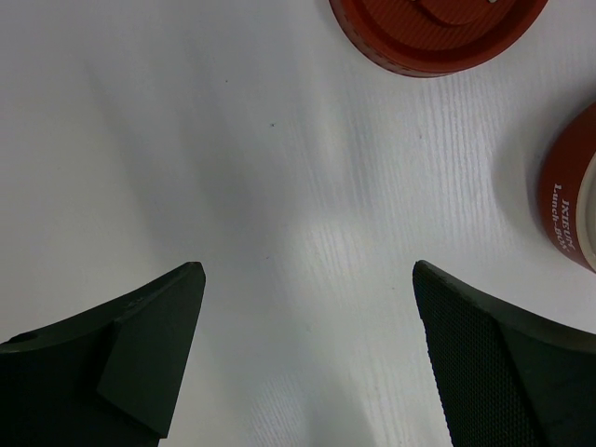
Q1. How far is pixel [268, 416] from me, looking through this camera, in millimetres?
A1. The depth is 267 millimetres.

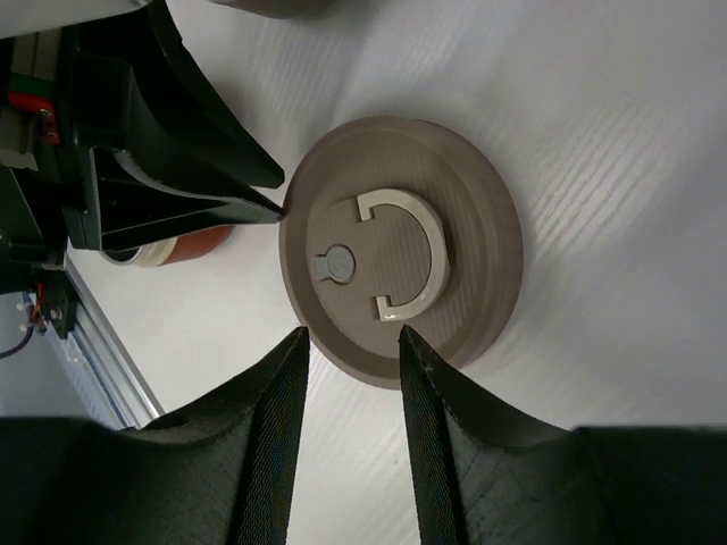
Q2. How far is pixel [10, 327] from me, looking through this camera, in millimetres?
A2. The depth is 634 millimetres.

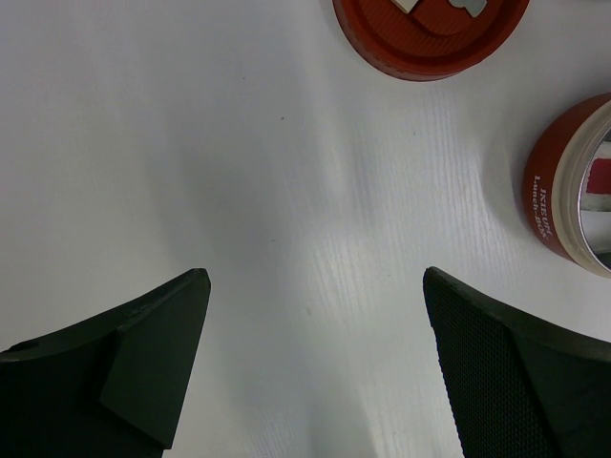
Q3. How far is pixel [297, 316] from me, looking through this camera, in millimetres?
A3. The depth is 268 millimetres.

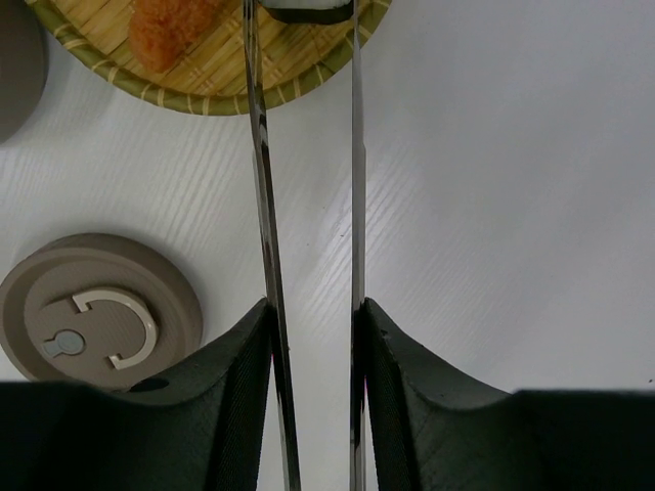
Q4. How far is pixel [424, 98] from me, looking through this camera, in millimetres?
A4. The depth is 211 millimetres.

